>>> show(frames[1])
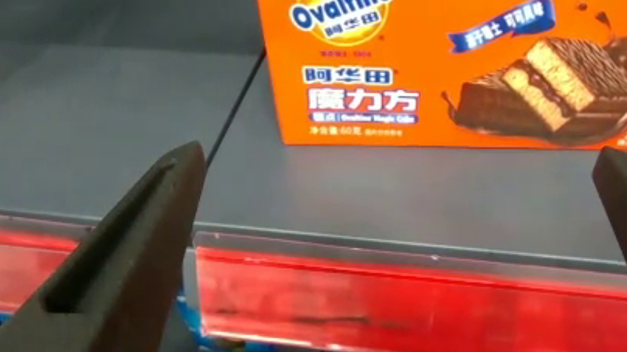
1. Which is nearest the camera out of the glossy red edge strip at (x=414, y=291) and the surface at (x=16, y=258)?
the glossy red edge strip at (x=414, y=291)
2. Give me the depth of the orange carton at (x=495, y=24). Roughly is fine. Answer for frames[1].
about 22 centimeters
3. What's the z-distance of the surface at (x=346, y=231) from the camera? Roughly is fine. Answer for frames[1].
about 23 centimeters
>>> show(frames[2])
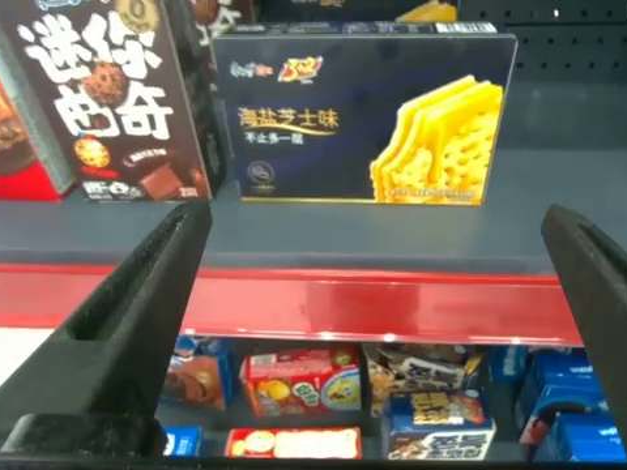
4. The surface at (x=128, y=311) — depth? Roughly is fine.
about 9 centimeters
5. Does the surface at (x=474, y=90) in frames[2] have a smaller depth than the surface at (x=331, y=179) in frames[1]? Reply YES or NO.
YES
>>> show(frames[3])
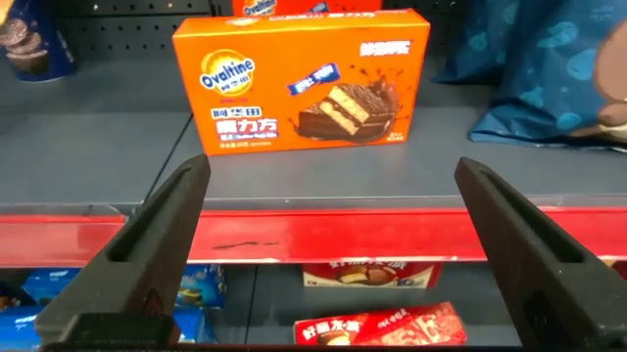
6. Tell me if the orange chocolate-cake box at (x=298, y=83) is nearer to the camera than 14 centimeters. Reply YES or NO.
NO
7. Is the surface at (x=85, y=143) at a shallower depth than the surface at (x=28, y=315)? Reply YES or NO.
YES
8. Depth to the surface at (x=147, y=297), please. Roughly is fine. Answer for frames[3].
about 7 centimeters
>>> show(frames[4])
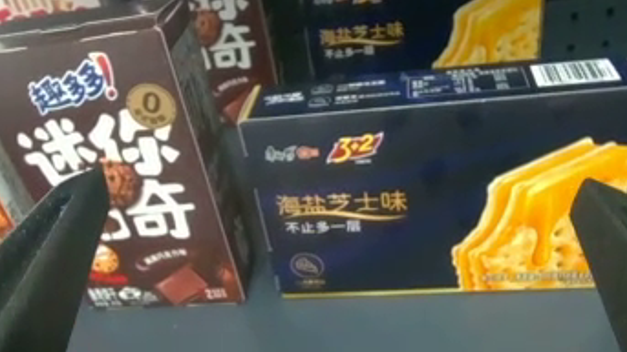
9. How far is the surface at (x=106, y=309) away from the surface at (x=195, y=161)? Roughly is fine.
about 11 centimeters
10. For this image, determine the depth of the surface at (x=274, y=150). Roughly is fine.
about 26 centimeters
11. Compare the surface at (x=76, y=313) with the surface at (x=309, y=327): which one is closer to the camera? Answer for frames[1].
the surface at (x=76, y=313)
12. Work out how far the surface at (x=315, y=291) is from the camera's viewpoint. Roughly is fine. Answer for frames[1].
about 23 centimeters
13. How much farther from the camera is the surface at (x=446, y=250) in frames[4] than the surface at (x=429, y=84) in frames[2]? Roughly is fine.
5 centimeters
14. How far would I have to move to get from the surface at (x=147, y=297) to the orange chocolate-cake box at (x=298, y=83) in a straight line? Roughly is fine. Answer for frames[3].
about 23 centimeters
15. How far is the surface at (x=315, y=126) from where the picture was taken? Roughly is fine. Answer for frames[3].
about 30 centimeters
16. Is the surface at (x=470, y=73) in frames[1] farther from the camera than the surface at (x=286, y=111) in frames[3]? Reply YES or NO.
NO
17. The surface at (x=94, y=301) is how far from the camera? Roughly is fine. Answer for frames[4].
about 31 centimeters
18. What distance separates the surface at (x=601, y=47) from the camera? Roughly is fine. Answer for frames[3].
about 25 centimeters
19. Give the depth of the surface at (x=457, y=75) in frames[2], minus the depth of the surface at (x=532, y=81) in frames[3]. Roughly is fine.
-6 centimeters
